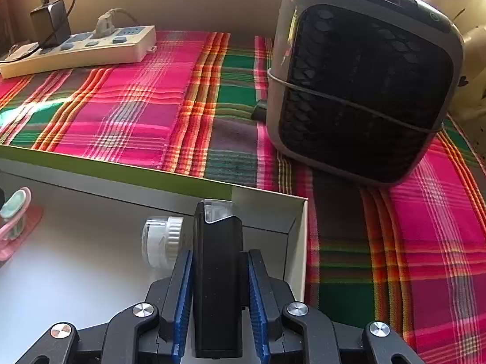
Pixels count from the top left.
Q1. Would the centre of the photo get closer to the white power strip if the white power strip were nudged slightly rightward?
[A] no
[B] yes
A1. B

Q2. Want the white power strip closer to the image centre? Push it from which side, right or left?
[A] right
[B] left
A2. B

